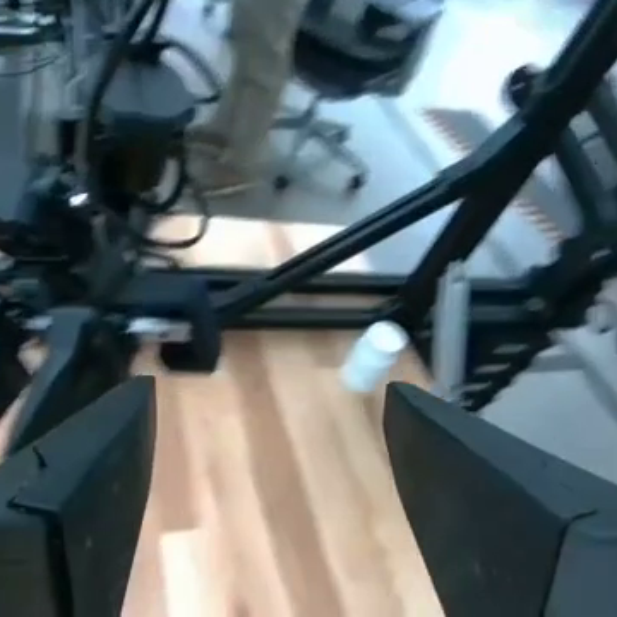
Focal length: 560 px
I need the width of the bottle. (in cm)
4.2 cm
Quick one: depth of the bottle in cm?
54.1 cm
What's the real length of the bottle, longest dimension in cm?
8.2 cm
